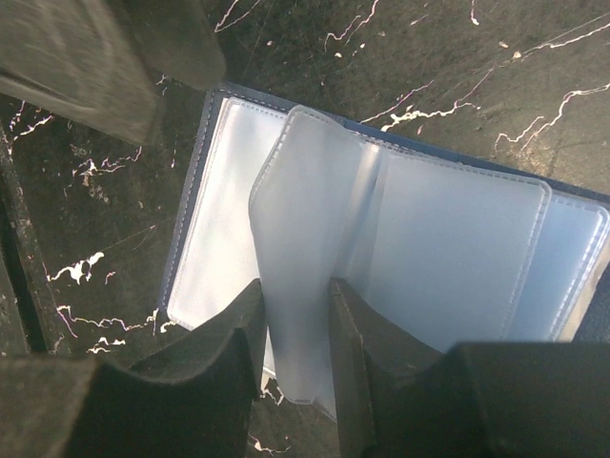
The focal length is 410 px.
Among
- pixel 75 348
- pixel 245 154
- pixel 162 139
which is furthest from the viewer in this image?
pixel 75 348

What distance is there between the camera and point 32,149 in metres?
0.22

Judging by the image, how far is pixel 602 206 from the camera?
120 millimetres

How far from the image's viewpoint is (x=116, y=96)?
8.9 centimetres

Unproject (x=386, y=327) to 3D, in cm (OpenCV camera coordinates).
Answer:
(1.9, 2.3, 9.5)

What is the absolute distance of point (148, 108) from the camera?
0.299ft

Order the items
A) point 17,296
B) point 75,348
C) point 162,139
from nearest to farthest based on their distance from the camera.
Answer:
point 162,139
point 75,348
point 17,296

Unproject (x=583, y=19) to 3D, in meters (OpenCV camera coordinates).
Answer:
(0.083, -0.062, 0.122)

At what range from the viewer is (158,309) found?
19.1 centimetres

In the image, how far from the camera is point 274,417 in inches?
6.68

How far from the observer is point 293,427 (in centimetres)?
16.7

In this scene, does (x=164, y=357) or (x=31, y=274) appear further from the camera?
(x=31, y=274)

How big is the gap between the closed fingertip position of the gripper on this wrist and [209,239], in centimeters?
4.3

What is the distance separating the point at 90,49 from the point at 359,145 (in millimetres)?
78

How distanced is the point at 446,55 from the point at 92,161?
16.6 cm

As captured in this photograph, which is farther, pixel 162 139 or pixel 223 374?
pixel 162 139

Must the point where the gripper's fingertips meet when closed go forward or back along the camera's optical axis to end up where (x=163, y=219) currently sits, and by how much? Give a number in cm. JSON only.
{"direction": "forward", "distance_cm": 3.7}

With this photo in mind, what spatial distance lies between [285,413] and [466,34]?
0.15 metres

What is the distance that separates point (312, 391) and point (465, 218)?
7.6 cm

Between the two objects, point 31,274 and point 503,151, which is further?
point 31,274

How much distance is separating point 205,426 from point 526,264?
10.2cm

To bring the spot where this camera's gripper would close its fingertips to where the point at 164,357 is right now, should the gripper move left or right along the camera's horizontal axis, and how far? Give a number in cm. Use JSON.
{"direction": "left", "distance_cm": 1.8}

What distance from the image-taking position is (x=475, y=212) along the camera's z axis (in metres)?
0.12

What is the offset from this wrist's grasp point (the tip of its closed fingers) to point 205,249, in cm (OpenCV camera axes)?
(-3.4, -1.0, 2.6)

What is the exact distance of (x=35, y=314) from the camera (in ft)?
0.75

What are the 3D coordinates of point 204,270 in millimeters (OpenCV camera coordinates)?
(-43, 18, 176)

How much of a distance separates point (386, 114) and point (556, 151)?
55 millimetres
